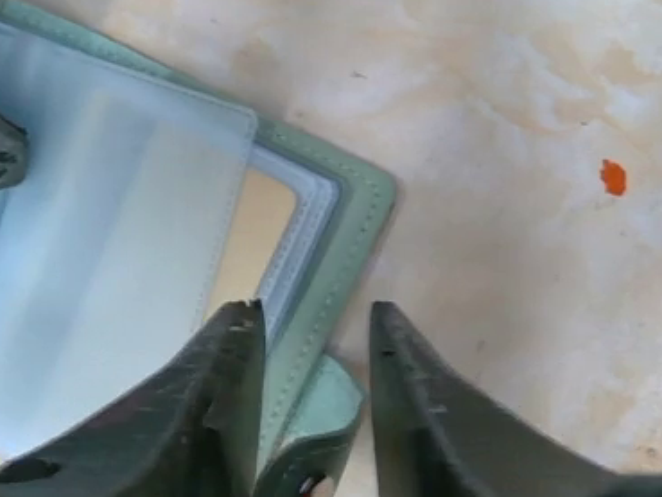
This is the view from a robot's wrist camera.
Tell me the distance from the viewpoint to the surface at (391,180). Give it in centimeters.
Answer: about 16 cm
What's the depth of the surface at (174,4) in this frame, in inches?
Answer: about 7 in
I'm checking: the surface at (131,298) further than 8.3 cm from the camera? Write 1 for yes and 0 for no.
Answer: 1
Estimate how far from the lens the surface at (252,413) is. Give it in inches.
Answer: about 5 in
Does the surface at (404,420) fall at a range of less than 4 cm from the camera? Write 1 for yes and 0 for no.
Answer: 0
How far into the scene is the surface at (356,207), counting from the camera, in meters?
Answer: about 0.17 m
